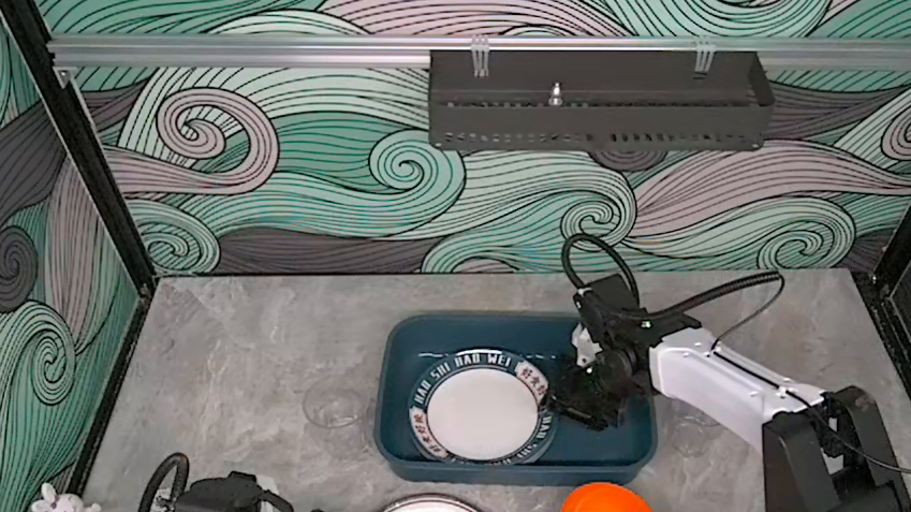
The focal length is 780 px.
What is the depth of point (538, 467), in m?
0.989
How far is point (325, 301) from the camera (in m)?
1.225
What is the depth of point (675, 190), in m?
1.185
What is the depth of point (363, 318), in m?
1.198
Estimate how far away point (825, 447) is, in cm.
63.5
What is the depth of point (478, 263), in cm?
127.0
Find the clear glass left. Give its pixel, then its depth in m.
(329, 401), 1.048 m
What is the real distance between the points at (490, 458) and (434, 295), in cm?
34.0
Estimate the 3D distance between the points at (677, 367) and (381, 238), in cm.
64.7
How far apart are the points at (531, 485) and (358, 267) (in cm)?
48.5
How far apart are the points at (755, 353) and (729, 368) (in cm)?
51.6
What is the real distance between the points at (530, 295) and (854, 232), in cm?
52.6
